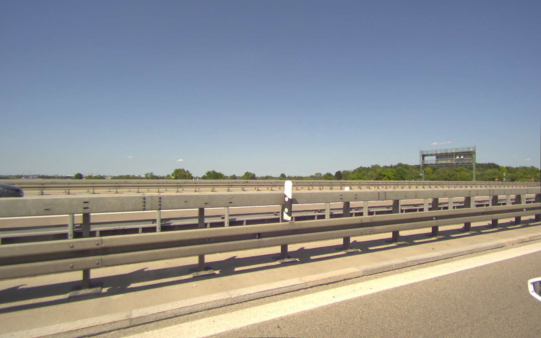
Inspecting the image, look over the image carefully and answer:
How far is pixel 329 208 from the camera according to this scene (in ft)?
25.1

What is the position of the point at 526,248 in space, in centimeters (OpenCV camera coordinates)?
(515, 151, 562)

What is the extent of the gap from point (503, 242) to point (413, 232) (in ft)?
5.98

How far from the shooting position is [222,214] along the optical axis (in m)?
5.65

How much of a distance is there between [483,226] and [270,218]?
5860 millimetres

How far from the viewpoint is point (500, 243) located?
5896 mm

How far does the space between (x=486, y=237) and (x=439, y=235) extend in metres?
1.04

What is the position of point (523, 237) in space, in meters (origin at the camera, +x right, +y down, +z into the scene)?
(5.88, 1.51, 6.50)

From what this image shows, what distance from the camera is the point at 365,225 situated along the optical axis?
4.81m

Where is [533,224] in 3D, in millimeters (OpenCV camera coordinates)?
(7302, 1451, 7773)

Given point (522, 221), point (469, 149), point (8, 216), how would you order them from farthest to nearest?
point (469, 149) → point (522, 221) → point (8, 216)

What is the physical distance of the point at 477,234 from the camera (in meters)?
6.43

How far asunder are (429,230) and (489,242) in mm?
1098

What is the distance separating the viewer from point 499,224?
307 inches

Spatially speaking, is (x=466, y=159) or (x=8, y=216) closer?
(x=8, y=216)

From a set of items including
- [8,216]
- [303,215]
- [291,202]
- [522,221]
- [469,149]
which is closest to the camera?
[8,216]

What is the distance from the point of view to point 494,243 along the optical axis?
577 cm

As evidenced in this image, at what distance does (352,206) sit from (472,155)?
86175 mm

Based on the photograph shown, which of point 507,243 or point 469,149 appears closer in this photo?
point 507,243

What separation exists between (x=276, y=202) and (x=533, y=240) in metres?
6.32

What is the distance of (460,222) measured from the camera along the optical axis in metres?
7.05

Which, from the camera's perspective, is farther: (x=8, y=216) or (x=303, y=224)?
(x=303, y=224)

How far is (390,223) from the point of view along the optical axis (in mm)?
5095
